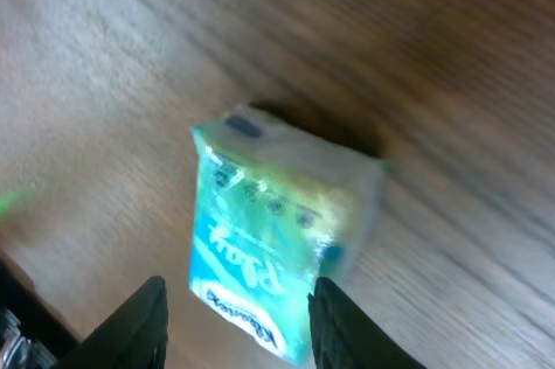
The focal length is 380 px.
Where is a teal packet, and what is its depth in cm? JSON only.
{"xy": [289, 187], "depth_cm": 9.0}
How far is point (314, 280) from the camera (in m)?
0.093
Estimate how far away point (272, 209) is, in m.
0.093
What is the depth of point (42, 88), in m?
0.184
